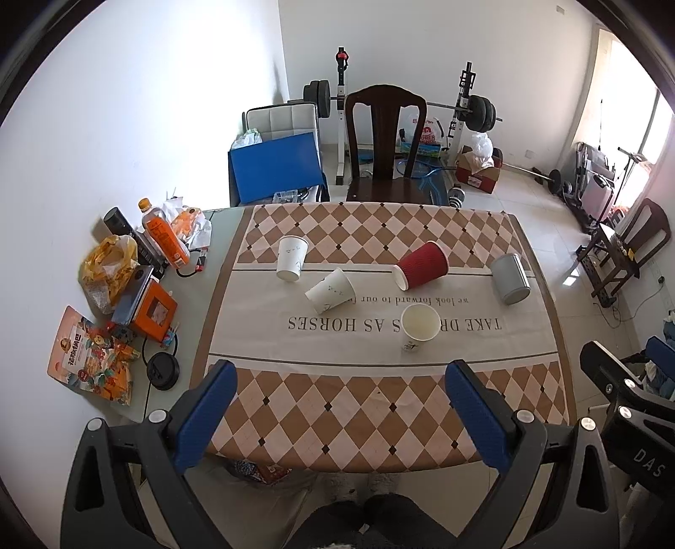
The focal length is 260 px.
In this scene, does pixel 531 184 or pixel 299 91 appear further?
pixel 531 184

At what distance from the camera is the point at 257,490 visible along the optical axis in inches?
22.60

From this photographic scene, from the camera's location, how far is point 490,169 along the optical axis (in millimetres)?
1772

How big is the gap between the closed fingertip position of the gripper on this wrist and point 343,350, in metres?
0.394

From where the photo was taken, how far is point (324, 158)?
2.270 meters

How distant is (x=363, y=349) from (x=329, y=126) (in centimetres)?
228.3

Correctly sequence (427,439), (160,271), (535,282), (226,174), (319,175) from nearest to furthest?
(427,439), (535,282), (160,271), (226,174), (319,175)

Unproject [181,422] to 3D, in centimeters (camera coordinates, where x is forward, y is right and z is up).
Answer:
(6.6, -5.3, -4.6)

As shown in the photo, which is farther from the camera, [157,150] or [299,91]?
[299,91]

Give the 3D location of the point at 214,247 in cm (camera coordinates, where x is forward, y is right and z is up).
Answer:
(68.5, -36.2, 11.0)

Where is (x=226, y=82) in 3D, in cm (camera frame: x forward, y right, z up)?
(87.3, -54.3, 98.2)

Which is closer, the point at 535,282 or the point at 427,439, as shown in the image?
the point at 427,439

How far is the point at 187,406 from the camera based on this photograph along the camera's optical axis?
0.242ft

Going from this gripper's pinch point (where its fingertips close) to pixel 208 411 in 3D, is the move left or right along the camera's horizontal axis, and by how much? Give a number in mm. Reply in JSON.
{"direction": "left", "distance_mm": 50}

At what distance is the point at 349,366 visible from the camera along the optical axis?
49.3cm

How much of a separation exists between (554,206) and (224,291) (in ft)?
9.757

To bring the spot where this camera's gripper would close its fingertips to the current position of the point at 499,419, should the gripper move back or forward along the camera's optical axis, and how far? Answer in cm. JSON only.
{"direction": "back", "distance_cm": 6.5}

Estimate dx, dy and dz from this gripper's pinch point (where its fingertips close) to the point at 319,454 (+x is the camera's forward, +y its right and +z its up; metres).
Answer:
(0.267, -0.035, -0.270)

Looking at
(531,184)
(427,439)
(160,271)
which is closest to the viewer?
(427,439)

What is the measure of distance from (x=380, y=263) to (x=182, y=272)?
54.8cm

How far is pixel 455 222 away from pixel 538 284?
0.312 meters

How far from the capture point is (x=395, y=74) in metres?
1.626

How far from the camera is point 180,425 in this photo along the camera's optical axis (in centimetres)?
6.5

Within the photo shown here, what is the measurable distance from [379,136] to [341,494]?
1.685m

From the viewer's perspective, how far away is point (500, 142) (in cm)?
199.5

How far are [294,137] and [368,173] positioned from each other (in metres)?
0.577

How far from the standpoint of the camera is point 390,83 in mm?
1711
